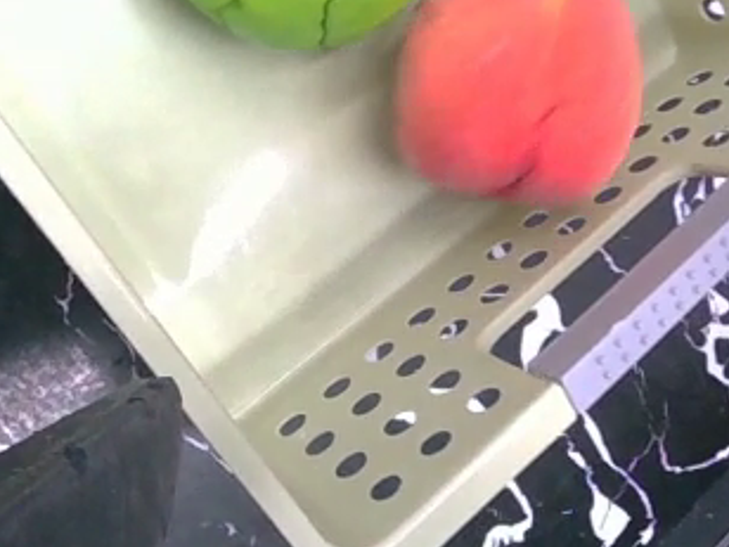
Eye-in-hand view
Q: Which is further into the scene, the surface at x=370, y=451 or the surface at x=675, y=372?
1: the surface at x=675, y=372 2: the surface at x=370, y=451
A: 1
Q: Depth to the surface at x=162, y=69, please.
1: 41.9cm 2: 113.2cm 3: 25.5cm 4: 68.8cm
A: 3
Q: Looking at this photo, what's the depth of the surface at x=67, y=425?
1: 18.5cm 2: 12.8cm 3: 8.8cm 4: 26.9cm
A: 2
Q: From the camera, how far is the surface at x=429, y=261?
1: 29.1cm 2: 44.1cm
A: 1
